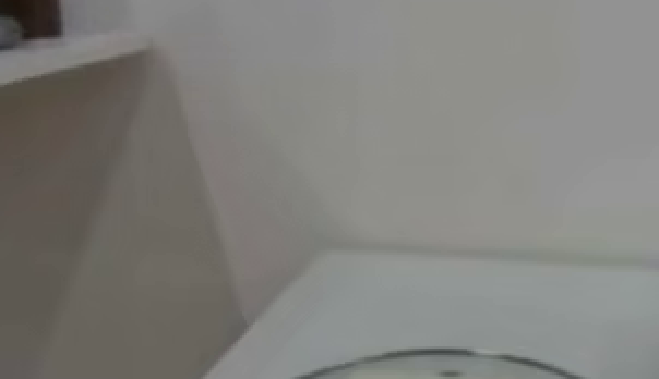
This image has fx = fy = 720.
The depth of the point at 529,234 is 658 mm.
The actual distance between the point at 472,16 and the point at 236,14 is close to 222 mm.
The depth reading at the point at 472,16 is 627 mm.
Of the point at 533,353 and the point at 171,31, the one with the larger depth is the point at 171,31.
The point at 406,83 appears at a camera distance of 667 mm.
